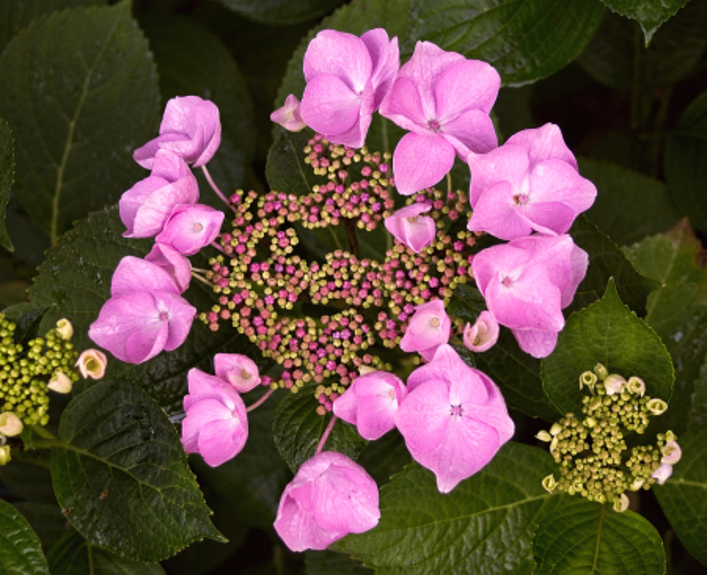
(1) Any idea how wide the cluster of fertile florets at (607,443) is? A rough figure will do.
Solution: 4 centimeters
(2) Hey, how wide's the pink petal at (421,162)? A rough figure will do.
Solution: 2 centimeters
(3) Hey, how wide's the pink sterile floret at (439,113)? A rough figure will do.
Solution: 3 centimeters
